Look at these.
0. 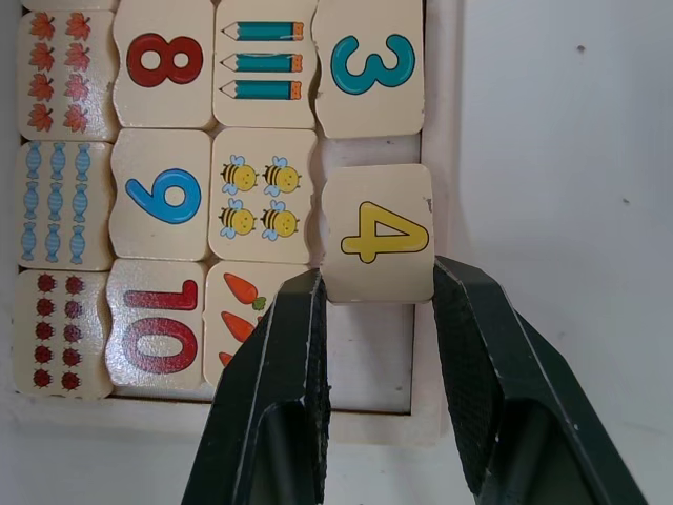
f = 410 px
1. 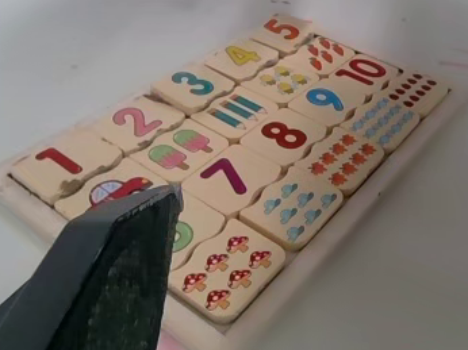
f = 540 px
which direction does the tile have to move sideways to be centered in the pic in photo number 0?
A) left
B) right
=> B)
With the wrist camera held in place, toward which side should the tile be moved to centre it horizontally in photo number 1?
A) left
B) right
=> B)
